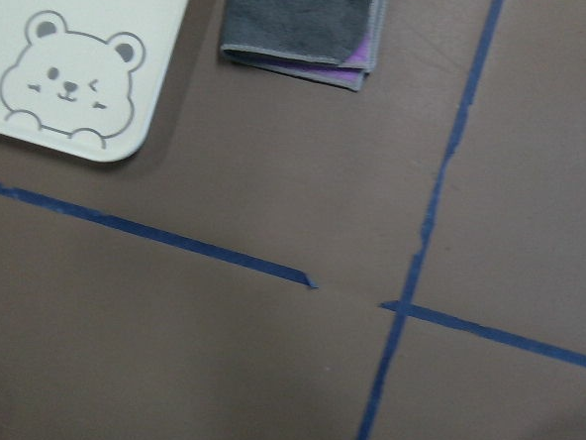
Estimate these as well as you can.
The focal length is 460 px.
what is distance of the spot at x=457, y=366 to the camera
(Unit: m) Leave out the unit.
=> 0.38
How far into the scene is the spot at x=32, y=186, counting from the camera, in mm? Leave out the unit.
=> 380
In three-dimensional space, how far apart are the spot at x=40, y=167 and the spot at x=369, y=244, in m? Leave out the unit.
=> 0.28
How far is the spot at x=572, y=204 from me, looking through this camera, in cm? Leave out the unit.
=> 38
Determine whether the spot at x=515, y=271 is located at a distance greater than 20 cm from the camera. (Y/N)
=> Y
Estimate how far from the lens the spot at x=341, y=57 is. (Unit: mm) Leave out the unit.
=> 381
